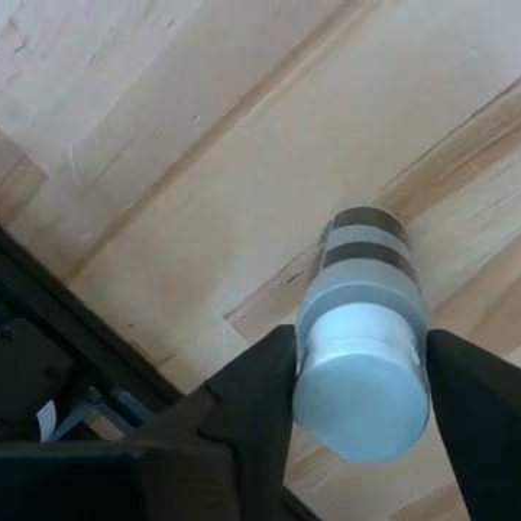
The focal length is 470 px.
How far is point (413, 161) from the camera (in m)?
0.168
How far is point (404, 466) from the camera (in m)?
0.221
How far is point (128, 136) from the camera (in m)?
0.176
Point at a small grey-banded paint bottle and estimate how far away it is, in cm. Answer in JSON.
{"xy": [362, 320], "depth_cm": 9.5}
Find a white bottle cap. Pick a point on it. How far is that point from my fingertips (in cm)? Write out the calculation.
Where the fingertips would meet: at (363, 346), depth ≈ 11.0 cm
White bottle cap: at (362, 390), depth ≈ 8.8 cm
Forward = object depth - fingertip depth = 8.8 - 11.0 = -2.2 cm
Right of the fingertips ≈ -0.2 cm
Down from the fingertips ≈ 0.4 cm
Distance = √(forward² + right² + down²) = √((-2.2)² + (-0.2)² + 0.4²) = 2.2 cm
